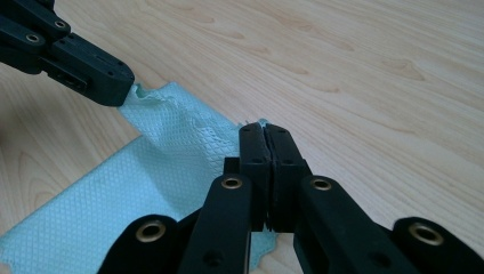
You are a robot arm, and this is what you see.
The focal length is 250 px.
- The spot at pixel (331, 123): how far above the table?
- roughly 0.0 in
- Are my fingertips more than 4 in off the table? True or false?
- false
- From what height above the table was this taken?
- roughly 6.2 in
